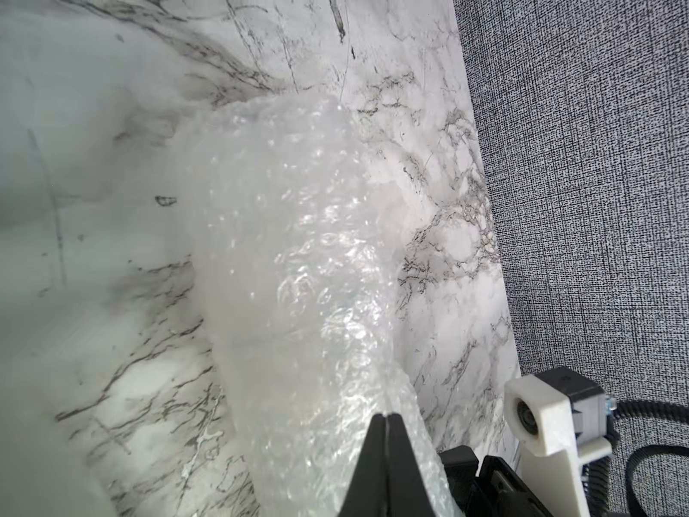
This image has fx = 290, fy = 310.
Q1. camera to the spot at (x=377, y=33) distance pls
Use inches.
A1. 10.9

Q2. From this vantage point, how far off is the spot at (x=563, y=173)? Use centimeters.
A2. 42.4

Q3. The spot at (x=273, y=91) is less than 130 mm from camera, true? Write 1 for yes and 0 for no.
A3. 0

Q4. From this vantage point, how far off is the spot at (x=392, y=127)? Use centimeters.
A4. 27.7

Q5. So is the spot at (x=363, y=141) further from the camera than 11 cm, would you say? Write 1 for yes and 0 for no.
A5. 1

